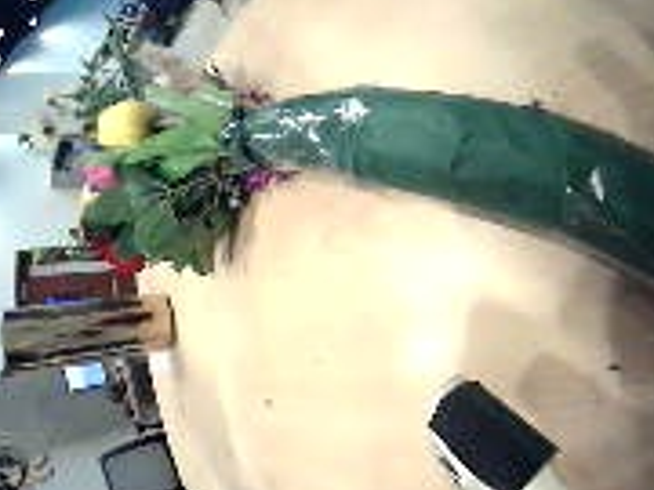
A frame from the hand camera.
If I'm looking through this camera, how far away is point x=205, y=441? A rough figure will do. 13 inches.
Length of the straight line joining point x=161, y=183 and point x=543, y=266? A rough figure will do. 9 inches.
Compute the depth of point x=161, y=183 in camera coordinates. A rough figure will do. 8 inches.
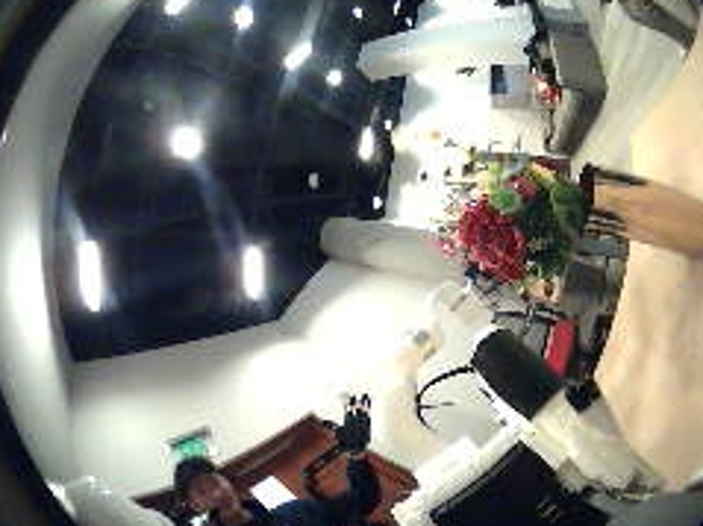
If I'm looking through this camera, how far away is point x=489, y=130? A rough figure will do. 119 inches.
Length of the straight line joining point x=425, y=371 and point x=275, y=310? A rough figure will do. 89 inches.
Compute the depth of point x=266, y=210 in camera coordinates. A rough figure will do. 115 inches.
